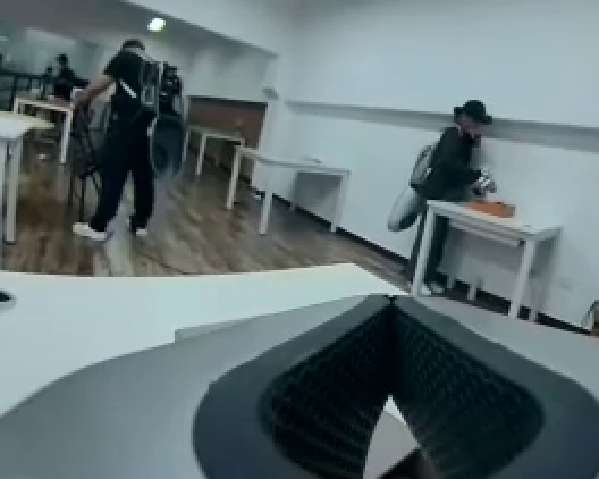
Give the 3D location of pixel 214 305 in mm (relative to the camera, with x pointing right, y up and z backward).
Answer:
(-134, -106, -577)

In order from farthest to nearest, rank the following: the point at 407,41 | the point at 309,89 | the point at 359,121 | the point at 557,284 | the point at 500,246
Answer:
the point at 309,89 > the point at 359,121 > the point at 407,41 > the point at 500,246 > the point at 557,284

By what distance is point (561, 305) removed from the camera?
2.032 metres

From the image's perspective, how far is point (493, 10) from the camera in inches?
78.87

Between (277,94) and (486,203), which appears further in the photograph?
(277,94)

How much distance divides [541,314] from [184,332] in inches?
101.76

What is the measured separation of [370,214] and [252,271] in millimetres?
1430

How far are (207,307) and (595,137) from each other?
2.445 metres

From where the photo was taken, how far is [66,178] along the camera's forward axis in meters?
3.558

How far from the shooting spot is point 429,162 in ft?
7.831

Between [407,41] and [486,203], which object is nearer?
[486,203]

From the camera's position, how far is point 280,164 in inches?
124.65

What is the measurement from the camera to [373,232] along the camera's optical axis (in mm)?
3439

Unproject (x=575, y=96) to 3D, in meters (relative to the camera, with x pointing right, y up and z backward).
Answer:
(1.813, 0.852, -1.659)

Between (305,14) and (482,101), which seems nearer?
(482,101)

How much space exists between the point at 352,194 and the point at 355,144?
1.776 feet

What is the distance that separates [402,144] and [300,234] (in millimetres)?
1367

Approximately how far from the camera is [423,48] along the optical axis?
2.631m

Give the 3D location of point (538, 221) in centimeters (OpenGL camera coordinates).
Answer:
(166.7, 3.7, -208.9)

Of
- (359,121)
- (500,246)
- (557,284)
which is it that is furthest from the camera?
(359,121)

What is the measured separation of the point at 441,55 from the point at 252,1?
2814 mm

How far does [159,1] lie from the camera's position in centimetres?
339.1

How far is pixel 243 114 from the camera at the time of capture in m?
5.439
